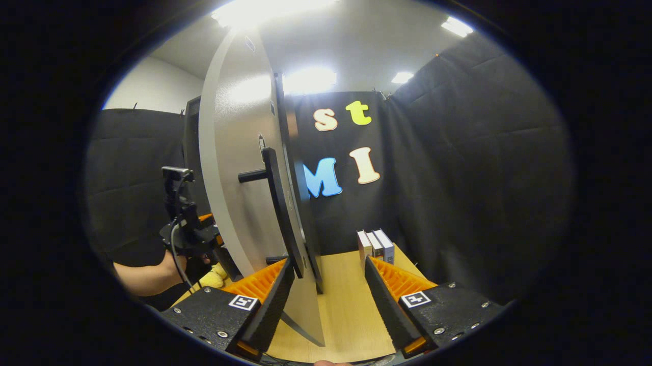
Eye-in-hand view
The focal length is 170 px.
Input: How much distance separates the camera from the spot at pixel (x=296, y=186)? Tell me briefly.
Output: I'd say 43.5 cm.
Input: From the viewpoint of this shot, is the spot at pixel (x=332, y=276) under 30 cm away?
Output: No
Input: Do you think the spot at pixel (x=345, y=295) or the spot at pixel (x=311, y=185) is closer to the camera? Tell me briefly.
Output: Closer: the spot at pixel (x=345, y=295)
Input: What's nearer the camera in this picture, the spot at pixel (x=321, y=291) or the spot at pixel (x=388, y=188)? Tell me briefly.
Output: Closer: the spot at pixel (x=321, y=291)
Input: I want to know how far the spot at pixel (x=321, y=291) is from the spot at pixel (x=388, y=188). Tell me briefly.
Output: It comes to 83.6 cm.
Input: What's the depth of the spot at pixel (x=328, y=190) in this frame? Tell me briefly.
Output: Its depth is about 102.9 cm.
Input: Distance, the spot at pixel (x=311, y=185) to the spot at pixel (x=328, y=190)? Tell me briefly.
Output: Estimated: 11.3 cm.
